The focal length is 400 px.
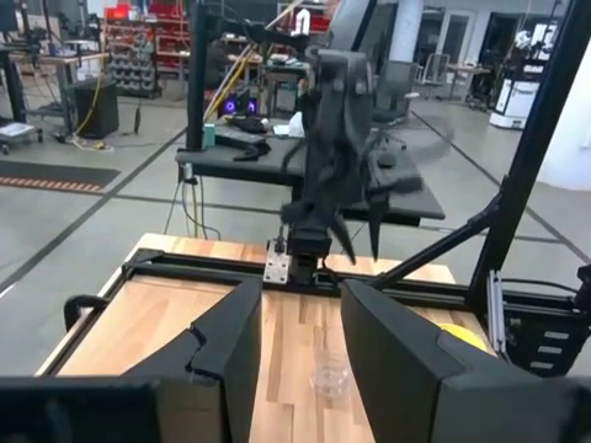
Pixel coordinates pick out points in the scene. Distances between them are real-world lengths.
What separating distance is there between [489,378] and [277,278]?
73.9 centimetres

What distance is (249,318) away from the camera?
0.264 feet

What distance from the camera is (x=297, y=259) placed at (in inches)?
31.28

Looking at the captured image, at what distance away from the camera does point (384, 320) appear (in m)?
0.08

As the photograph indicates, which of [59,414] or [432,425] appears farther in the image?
[432,425]

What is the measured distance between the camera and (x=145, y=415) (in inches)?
1.36

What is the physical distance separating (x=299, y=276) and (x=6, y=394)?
76.9 cm

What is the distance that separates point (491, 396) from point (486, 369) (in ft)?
0.05

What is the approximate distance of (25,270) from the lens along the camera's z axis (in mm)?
1973

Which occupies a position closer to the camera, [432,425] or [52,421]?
[52,421]

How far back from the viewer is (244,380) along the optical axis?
0.07m

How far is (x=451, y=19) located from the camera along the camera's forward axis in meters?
5.35

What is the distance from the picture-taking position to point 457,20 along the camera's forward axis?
5.32 metres

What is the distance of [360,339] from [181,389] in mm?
59

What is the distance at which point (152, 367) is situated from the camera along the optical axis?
0.06m

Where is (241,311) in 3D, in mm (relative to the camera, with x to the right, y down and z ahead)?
(-11, 19, 83)

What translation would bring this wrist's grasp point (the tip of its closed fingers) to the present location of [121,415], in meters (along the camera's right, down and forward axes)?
(-0.018, -0.003, -0.075)

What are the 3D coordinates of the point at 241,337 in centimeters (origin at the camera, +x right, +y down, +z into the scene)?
(-1.0, 2.1, 7.2)

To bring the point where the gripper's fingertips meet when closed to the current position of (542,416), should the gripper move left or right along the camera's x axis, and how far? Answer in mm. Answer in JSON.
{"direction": "right", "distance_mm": 22}

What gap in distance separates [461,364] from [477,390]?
0.46 inches

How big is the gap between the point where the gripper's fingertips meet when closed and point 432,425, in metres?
0.05

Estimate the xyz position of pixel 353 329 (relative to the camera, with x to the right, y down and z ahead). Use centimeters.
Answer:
(1.4, 2.6, 9.6)

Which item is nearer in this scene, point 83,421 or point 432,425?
point 83,421

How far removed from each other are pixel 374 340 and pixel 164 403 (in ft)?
0.18
